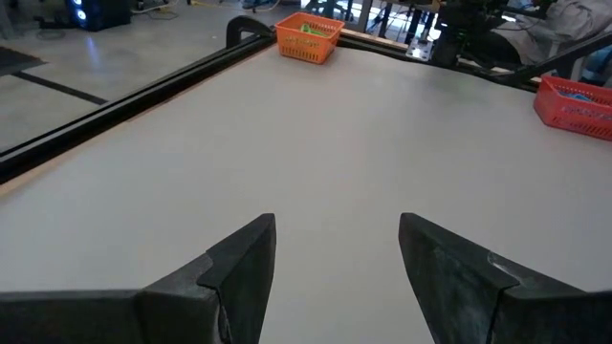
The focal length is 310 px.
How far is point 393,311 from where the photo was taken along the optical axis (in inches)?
9.41

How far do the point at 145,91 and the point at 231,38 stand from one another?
1.052 ft

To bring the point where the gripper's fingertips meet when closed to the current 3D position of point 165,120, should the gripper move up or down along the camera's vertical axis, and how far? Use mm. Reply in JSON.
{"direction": "up", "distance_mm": 89}

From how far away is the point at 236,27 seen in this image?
0.66m

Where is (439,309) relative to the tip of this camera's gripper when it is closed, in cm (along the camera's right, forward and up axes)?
(2.4, -3.0, -1.6)

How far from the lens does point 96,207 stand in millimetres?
274

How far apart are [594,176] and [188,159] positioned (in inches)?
21.45

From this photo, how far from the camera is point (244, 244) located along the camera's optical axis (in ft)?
0.26

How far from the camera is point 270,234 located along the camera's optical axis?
0.09 metres

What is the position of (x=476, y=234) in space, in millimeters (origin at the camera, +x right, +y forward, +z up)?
(172, 315, -61)

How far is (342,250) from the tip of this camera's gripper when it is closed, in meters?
0.18

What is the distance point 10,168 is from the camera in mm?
294

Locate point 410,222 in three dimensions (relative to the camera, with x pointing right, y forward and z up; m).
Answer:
(0.032, 0.097, -0.015)

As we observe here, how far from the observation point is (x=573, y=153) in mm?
479

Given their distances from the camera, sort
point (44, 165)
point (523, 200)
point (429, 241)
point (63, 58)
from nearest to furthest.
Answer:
point (429, 241) < point (44, 165) < point (523, 200) < point (63, 58)

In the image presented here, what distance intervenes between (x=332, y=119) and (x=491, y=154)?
23.3 cm

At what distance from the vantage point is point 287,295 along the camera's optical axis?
0.776ft

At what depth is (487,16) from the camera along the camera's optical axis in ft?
1.94

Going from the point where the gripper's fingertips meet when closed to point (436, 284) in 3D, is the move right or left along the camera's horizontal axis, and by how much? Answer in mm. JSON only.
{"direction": "right", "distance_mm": 23}

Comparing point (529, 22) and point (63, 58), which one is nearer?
point (529, 22)

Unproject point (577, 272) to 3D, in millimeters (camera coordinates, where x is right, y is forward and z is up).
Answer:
(258, 294, -94)

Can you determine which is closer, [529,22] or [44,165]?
[44,165]

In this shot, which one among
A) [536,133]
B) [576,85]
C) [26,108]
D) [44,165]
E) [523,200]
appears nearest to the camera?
[44,165]

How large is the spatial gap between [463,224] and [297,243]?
0.18 meters

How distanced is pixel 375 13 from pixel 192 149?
2.92 metres

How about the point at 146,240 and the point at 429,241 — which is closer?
the point at 429,241

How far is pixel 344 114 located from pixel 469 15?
35.6cm
